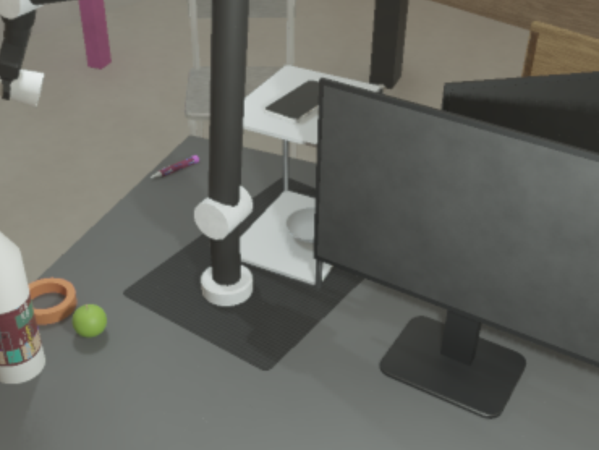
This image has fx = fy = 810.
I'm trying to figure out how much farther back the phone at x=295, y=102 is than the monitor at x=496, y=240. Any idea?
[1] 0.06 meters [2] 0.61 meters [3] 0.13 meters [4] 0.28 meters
[4] 0.28 meters
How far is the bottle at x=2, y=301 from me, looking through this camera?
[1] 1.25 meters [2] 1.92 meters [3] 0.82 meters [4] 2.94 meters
[1] 1.25 meters
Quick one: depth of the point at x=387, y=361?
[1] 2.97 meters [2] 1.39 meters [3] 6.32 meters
[2] 1.39 meters
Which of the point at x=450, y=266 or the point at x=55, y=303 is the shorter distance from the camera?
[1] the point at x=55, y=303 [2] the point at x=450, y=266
[2] the point at x=450, y=266
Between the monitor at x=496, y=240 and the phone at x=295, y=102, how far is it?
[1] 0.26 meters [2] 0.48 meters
[2] 0.48 meters
